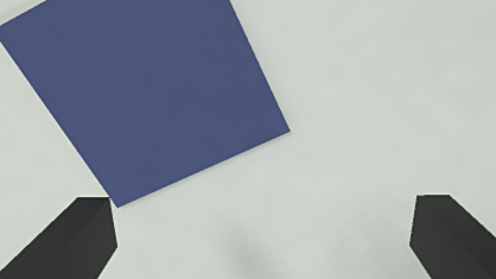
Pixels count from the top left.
Q: Which way should you move, and how far in each direction, so you point directly at the tile? Roughly is fine.
A: Left: 50 millimeters / up: 35 millimeters
Q: how much further does the gripper need to advance to be level with the tile
Roughly is fine.
A: 63 millimeters
Q: Distance of point <137, 242> from the gripper fingertips? Roughly is fine.
A: 110 millimeters
